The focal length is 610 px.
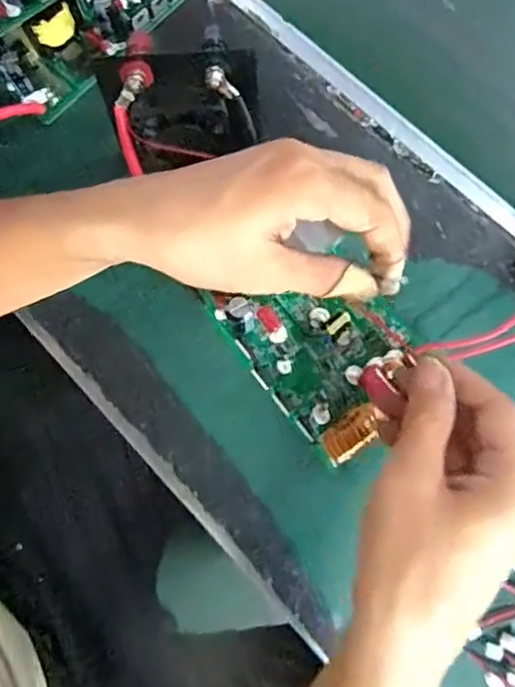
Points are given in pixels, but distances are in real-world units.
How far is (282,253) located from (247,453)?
156 millimetres

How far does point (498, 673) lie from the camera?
1.225 ft

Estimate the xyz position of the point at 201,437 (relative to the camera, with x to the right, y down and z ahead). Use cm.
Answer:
(-3.5, 5.4, 39.6)

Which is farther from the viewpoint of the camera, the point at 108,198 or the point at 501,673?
the point at 501,673

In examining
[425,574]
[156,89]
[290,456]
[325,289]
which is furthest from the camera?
[290,456]

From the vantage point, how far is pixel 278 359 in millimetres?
398

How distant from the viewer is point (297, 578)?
38.6 centimetres

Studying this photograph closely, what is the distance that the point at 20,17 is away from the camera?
37.1 cm

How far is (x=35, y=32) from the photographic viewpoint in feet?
1.32

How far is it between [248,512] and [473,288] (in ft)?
0.65

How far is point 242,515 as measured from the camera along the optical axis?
1.276 feet

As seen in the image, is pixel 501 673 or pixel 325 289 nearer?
pixel 325 289

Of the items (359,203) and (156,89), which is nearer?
(359,203)

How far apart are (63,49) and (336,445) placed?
1.102 ft

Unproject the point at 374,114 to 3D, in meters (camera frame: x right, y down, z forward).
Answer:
(0.086, -0.169, 0.429)

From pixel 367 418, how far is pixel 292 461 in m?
0.06

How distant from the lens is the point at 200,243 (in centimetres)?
26.6

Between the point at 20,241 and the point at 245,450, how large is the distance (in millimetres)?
185

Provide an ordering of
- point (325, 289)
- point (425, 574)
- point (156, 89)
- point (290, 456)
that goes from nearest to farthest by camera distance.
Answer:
point (425, 574)
point (325, 289)
point (156, 89)
point (290, 456)

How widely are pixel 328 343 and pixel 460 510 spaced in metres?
0.15

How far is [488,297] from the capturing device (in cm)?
40.5

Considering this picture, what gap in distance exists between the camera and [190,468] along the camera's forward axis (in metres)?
0.40

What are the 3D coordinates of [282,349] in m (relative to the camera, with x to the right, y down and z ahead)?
(0.015, 0.001, 0.399)
